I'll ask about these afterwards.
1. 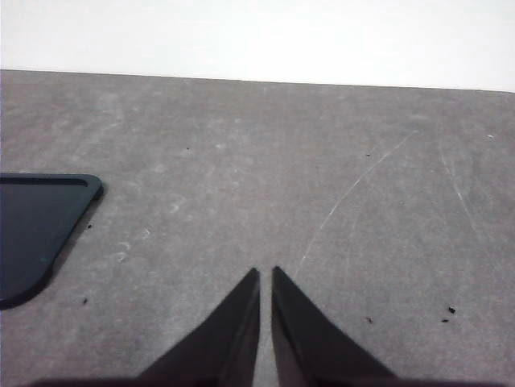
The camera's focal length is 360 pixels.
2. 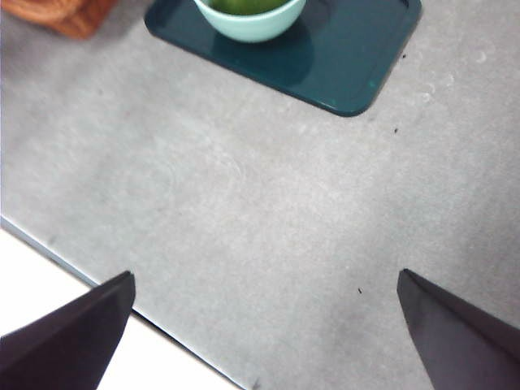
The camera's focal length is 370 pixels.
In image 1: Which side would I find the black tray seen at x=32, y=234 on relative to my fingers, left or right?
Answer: Left
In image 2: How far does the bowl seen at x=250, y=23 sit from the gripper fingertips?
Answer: 27.4 centimetres
